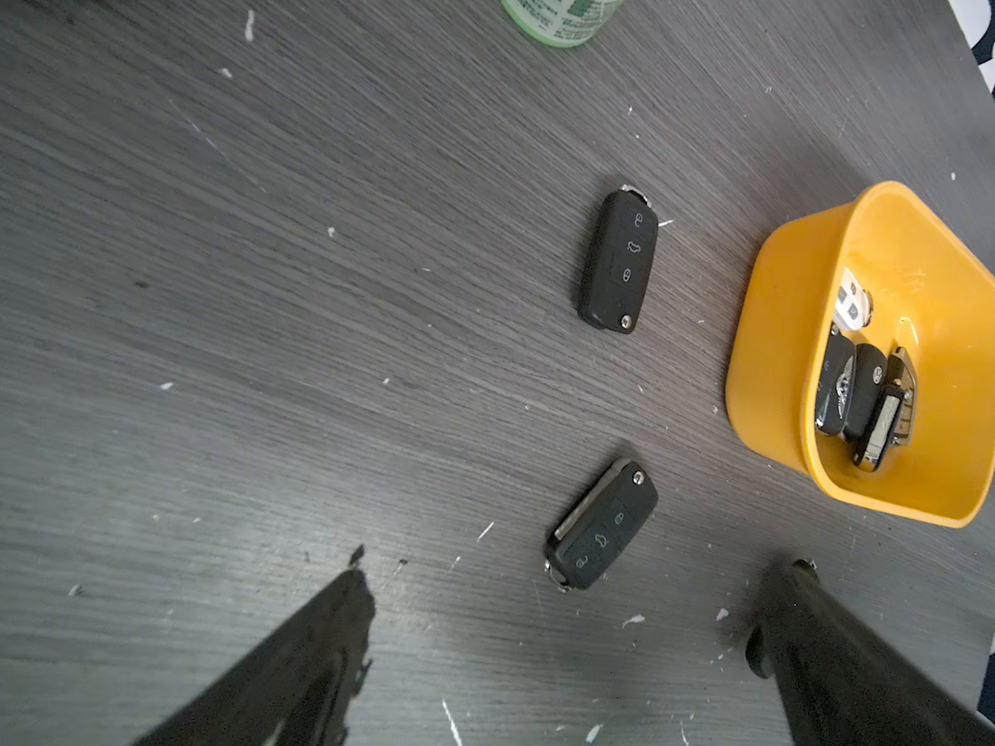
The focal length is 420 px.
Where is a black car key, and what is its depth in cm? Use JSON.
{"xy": [604, 520], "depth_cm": 20.9}
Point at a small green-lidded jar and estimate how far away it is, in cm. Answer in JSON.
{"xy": [570, 25], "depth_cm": 18.3}
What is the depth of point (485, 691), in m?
0.20
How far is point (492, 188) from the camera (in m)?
0.19
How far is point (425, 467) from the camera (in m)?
0.18
